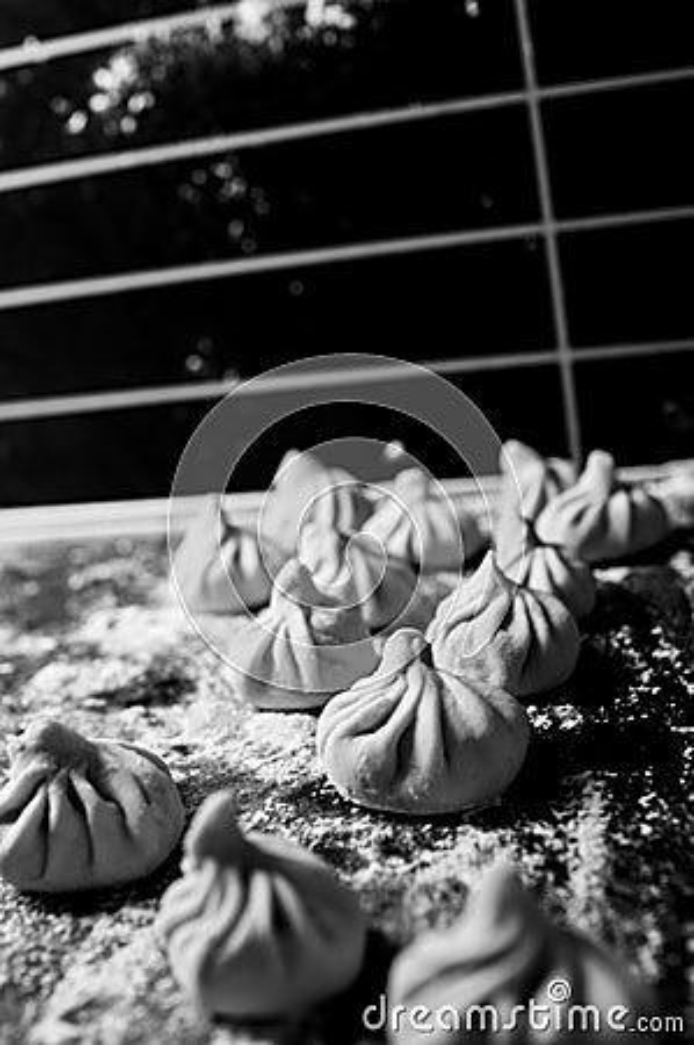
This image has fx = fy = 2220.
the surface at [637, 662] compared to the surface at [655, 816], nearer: surface at [655, 816]
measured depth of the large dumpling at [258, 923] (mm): 644
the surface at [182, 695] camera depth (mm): 855
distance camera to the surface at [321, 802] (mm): 756
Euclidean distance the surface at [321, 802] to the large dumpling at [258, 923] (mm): 115
